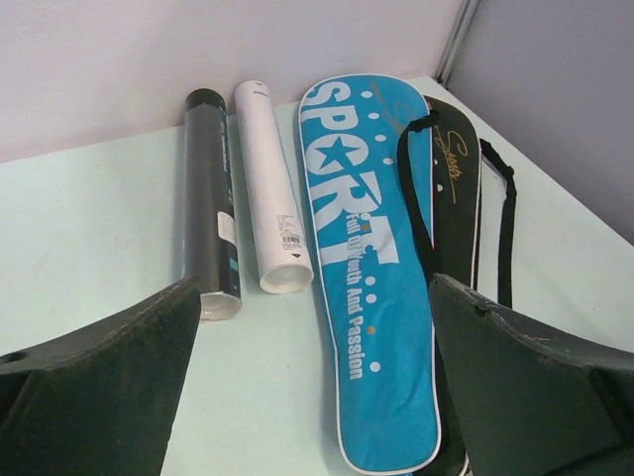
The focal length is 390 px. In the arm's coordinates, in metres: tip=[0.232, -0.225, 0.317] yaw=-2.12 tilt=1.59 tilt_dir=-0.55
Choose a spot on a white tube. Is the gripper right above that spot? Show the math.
White tube: at (284, 268)
Where the gripper would land: (280, 457)
Offset right in the image: about -0.008 m
Offset up in the image: about 0.187 m
Image right, in the arm's axes = (cos(yaw), sin(yaw)) = (cos(-2.12), sin(-2.12)) = (-0.522, -0.853)
Image up, in the arm's axes = (-sin(yaw), cos(yaw)) = (0.853, -0.522)
Move = offset right * image right + offset up * image up = -0.008 * (-0.522, -0.853) + 0.187 * (0.853, -0.522) = (0.164, -0.091) m
Goal = tip + move = (0.232, -0.225) + (0.164, -0.091) = (0.396, -0.316) m
Distance to move = sqrt(0.164^2 + (-0.091)^2) = 0.188 m
Lined up (within 0.02 m)? 0.188 >= 0.02, so no
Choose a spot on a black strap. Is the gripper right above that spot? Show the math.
Black strap: at (428, 258)
Where the gripper would land: (280, 457)
Offset right in the image: about 0.163 m
Offset up in the image: about 0.203 m
Image right, in the arm's axes = (cos(yaw), sin(yaw)) = (cos(-2.12), sin(-2.12)) = (-0.522, -0.853)
Image up, in the arm's axes = (-sin(yaw), cos(yaw)) = (0.853, -0.522)
Move = offset right * image right + offset up * image up = 0.163 * (-0.522, -0.853) + 0.203 * (0.853, -0.522) = (0.088, -0.245) m
Goal = tip + move = (0.232, -0.225) + (0.088, -0.245) = (0.320, -0.470) m
Distance to move = sqrt(0.088^2 + (-0.245)^2) = 0.260 m
Lined up (within 0.02 m)? 0.260 >= 0.02, so no
